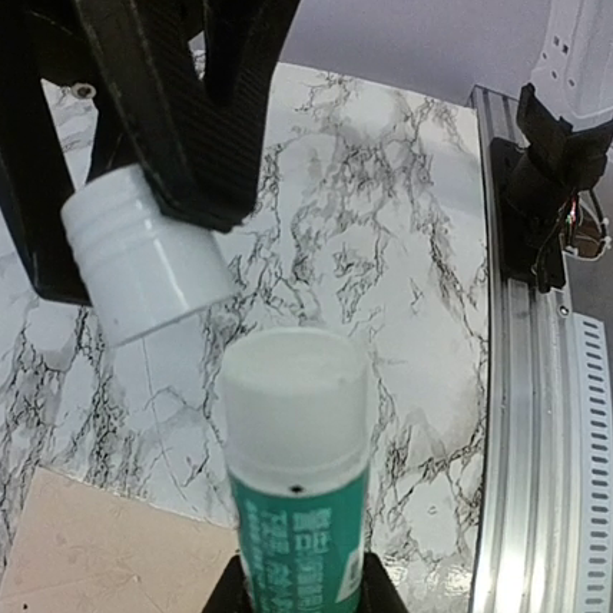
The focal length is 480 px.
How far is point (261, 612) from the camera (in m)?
0.067
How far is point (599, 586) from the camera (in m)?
0.287
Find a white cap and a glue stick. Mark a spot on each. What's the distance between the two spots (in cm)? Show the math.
White cap: pixel (153, 268), depth ≈ 5.6 cm
Glue stick: pixel (294, 383), depth ≈ 4.9 cm
Offset across the image ≈ 2.1 cm
Depth offset = 5.6 − 4.9 = 0.7 cm
Distance = √(offset across the image² + depth offset²) = √(2.1² + 0.7²) = 2.2 cm
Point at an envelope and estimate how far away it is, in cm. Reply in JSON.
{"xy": [112, 576], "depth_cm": 26.0}
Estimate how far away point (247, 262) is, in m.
0.382
